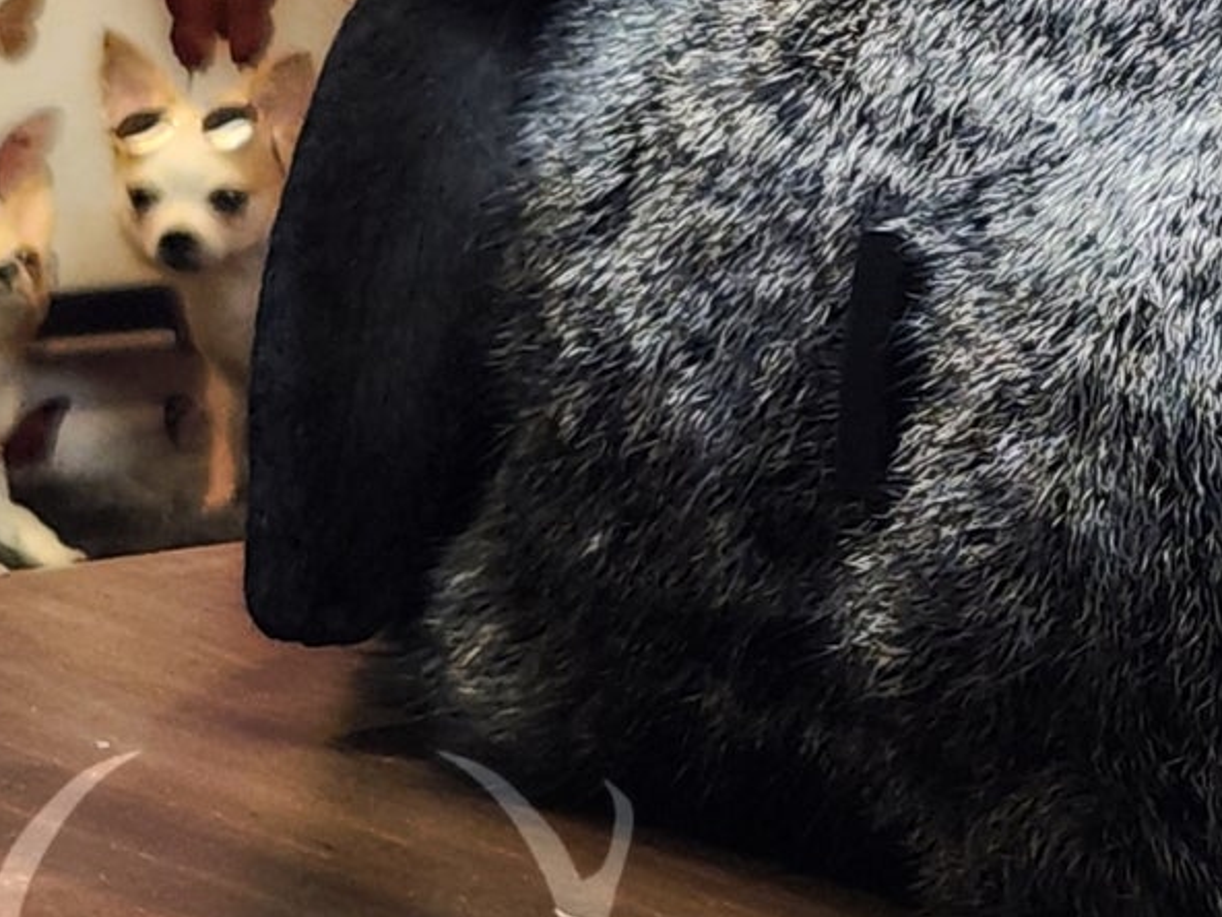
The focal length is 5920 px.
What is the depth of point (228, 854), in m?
1.949
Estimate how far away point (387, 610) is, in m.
2.049
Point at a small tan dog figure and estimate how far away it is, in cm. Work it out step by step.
Pixel: (203, 209)
Edges: (149, 54), (234, 496)
Apparent size = sqrt((234 - 149)^2 + (496 - 54)^2) = 450 px
True size ≈ 22.0 cm
Distance from the camera = focal length * true size / apparent size = 5920 * 22.0 / 450 = 289.4 cm
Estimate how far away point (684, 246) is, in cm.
189.9
